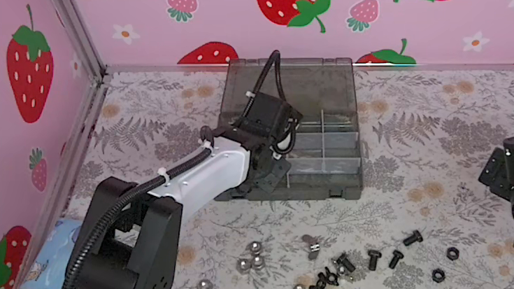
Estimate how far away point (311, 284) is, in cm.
89.8
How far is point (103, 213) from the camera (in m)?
0.52
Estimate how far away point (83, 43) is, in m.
1.18
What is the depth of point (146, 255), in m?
0.50
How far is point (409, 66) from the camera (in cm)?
126.7
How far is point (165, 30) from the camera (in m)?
1.18
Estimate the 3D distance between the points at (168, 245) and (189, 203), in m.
0.07
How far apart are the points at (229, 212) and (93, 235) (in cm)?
55.7
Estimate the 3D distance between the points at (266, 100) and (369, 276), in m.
0.38
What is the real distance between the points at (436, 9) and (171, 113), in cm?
63.9
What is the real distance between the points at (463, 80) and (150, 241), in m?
0.91
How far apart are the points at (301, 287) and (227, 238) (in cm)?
17.0
